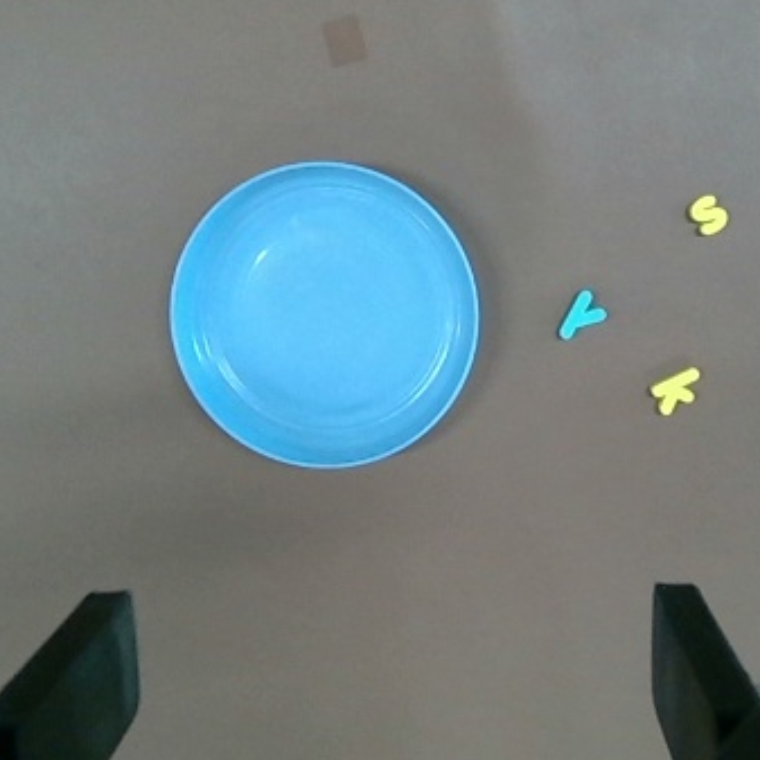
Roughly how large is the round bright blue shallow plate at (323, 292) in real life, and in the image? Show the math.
Actual span ~ 19.6 cm
Edges: (170, 314), (476, 314)
Span in the image = 476 - 170 = 306 px
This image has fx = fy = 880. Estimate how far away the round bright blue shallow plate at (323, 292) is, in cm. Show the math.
Depth = focal length * actual span / span in the image = 880 * 19.6 / 306 = 56.4 cm
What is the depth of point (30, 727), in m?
0.114
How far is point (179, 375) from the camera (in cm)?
58.8
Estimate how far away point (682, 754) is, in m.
0.129
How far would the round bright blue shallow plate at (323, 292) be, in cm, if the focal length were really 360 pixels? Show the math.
Depth = focal length * actual span / span in the image = 360 * 19.6 / 306 = 23.1 cm
